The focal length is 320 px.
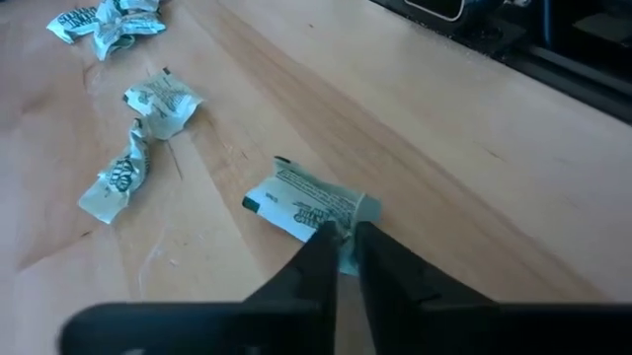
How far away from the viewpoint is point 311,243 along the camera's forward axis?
88 mm

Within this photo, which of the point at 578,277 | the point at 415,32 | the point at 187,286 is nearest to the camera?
the point at 578,277

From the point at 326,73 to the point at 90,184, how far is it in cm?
13.2

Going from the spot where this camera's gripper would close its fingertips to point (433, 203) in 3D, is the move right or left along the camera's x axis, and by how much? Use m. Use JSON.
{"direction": "right", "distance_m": 0.031}

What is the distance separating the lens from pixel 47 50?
0.262 m

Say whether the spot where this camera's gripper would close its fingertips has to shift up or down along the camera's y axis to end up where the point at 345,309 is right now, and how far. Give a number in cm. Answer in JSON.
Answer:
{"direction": "down", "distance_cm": 2.1}

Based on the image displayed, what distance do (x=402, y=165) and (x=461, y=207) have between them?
2.8cm

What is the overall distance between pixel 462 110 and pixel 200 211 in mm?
119

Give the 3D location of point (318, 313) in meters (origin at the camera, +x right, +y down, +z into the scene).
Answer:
(0.000, 0.018, 0.043)

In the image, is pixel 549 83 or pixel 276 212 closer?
pixel 276 212

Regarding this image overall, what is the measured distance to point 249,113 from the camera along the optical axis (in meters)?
0.164

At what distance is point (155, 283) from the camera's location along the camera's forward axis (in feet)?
0.388

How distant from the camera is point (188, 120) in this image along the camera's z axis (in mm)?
170

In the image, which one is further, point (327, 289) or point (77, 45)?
point (77, 45)

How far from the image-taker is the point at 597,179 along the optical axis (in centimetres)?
10.8

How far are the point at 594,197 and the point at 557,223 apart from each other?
1.6 cm

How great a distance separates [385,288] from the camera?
0.242 ft

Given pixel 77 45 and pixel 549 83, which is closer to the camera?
pixel 549 83

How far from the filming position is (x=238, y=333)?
0.117 ft

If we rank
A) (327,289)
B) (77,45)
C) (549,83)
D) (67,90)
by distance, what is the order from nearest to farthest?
(327,289), (549,83), (67,90), (77,45)

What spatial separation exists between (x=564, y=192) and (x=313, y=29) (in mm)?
160

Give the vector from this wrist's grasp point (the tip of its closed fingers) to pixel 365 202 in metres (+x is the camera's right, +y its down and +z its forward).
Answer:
(0.006, -0.011, 0.003)

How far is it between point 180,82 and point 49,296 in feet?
0.407

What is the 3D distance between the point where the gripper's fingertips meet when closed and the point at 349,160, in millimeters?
37

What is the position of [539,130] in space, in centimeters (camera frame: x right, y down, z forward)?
(8.6, -1.9, 12.4)

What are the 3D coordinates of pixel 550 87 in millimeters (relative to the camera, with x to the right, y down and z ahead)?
(99, -40, 136)

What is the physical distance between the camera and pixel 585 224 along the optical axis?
101 millimetres
